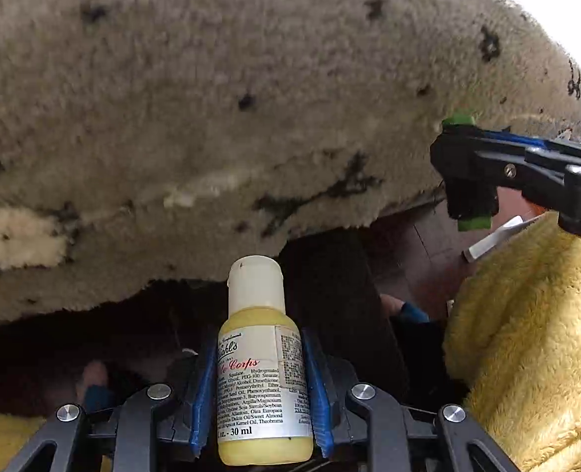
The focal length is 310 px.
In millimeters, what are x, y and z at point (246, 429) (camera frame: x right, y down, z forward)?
(-12, 55, 75)

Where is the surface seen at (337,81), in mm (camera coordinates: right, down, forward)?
(21, -65, 117)

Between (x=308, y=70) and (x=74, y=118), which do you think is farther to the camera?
(x=308, y=70)

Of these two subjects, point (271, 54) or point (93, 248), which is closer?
point (271, 54)

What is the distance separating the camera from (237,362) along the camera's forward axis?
3.58 inches

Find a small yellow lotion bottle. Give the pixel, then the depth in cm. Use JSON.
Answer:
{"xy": [259, 384], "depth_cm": 8.4}

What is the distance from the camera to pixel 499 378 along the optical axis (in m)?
0.21

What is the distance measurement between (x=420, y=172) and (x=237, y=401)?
8.19 inches

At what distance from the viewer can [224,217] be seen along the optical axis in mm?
162

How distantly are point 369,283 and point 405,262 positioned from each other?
14.45 inches

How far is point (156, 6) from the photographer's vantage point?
0.07 metres

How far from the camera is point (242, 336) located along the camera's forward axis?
9.7 centimetres

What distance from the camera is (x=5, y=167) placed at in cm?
7.2

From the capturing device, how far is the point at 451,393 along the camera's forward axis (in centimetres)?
30.8

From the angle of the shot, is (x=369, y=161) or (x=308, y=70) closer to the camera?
(x=308, y=70)

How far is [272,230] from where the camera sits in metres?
0.20

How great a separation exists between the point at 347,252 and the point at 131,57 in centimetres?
26.5

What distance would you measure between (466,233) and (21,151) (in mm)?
859
